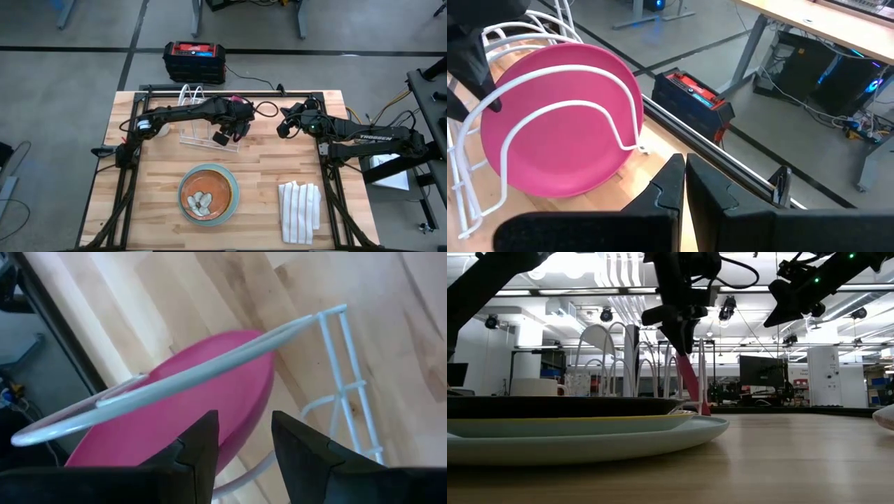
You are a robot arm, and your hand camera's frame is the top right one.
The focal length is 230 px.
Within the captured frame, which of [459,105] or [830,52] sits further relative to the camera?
[830,52]

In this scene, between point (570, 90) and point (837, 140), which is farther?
point (837, 140)

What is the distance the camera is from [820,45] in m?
1.730

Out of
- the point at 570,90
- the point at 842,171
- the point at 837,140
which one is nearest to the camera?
the point at 570,90

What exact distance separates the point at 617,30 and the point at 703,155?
2607 mm

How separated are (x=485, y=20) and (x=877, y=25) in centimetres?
215.8

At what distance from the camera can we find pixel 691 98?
50.94 inches

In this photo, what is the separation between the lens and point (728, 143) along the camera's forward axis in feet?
5.285

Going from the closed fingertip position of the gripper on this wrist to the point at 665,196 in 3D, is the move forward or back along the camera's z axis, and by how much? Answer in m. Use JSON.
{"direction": "back", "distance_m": 0.045}

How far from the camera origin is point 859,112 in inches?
80.86

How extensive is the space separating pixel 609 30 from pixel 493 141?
2668 millimetres

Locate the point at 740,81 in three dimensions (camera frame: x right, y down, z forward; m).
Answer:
(0.672, -0.405, 2.141)

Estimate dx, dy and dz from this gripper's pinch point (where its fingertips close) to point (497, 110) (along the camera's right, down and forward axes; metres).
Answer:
(-0.171, -0.032, 0.101)

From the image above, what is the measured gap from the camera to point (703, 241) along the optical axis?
0.077 meters

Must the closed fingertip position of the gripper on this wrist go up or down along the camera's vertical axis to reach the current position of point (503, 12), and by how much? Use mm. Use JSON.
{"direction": "up", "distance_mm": 88}

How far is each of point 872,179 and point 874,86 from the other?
0.824 meters

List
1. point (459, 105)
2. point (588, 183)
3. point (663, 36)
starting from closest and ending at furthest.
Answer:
point (459, 105) < point (588, 183) < point (663, 36)

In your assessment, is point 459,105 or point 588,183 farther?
point 588,183

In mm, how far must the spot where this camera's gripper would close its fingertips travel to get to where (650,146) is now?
292

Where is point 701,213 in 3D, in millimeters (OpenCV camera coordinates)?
(11, 30, 77)

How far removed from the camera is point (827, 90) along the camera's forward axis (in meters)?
2.023

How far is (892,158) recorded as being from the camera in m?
1.766

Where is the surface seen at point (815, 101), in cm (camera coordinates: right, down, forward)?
(138.5, -22.2, 213.9)

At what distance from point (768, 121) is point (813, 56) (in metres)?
0.619

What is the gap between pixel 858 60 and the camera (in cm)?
178.5

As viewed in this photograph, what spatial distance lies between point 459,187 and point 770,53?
220.4 centimetres

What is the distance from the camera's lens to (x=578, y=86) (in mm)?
282
